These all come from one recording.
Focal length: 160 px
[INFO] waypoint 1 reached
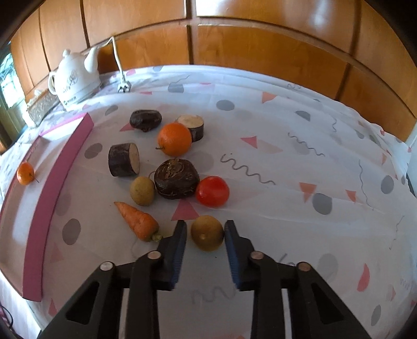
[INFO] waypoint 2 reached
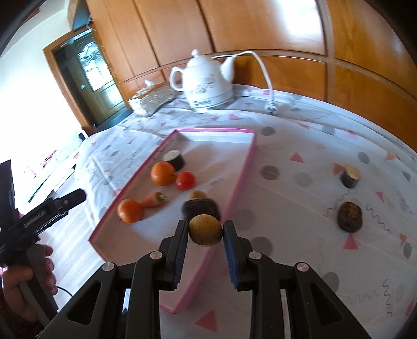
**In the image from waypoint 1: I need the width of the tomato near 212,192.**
About 29 mm

